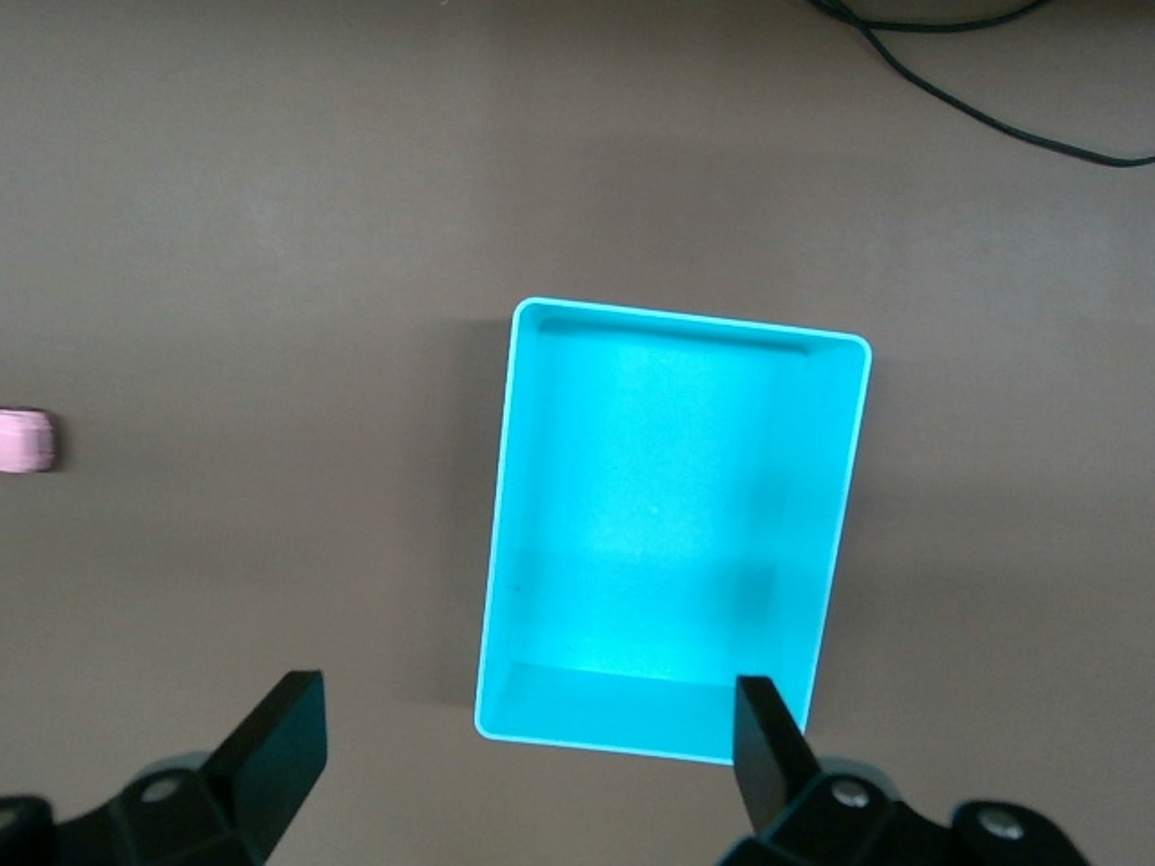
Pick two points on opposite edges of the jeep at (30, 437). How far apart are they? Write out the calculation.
True size ≈ 5.5 cm
Endpoints: (30, 408), (30, 473)
Size in pixels = 473 - 408 = 65 px
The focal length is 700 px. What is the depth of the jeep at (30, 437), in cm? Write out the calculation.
Distance = focal length · true size / size in pixels = 700 · 5.5 / 65 = 59.2 cm
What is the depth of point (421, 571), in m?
0.60
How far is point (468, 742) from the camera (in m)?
0.62
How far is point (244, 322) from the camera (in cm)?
57.5
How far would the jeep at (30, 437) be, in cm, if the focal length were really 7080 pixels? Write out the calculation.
Distance = focal length · true size / size in pixels = 7080 · 5.5 / 65 = 599.1 cm
